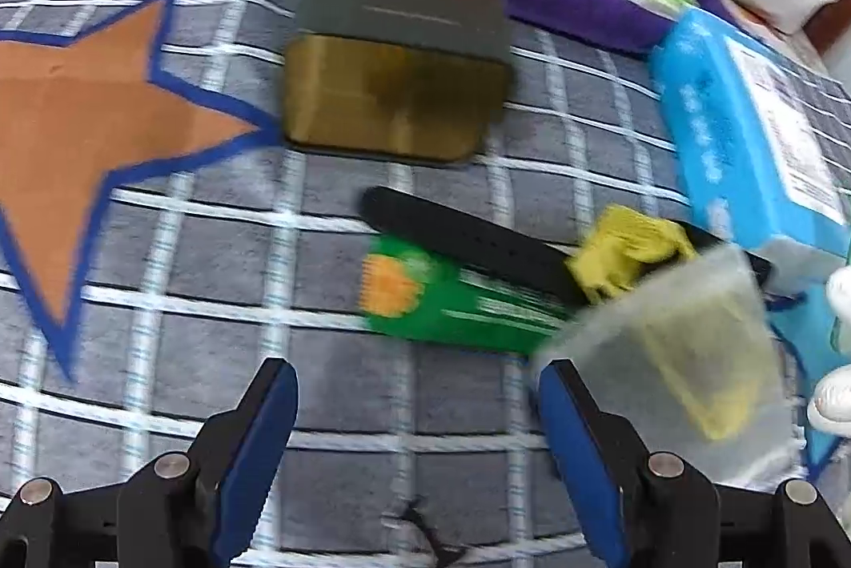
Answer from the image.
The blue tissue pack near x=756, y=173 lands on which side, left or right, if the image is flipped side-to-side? Left
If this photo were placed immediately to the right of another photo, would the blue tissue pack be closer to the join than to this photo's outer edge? No
